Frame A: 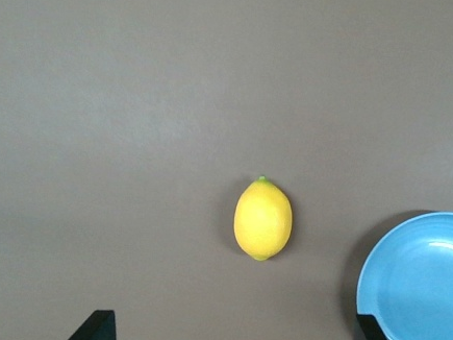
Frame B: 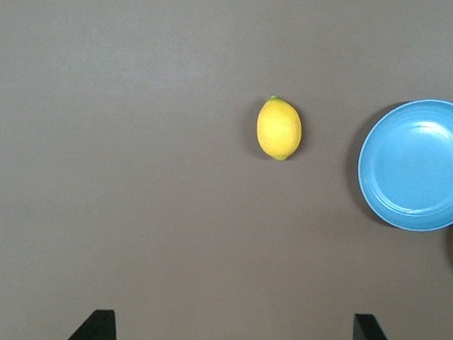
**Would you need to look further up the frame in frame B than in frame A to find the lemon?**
yes

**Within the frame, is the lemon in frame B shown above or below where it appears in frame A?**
above

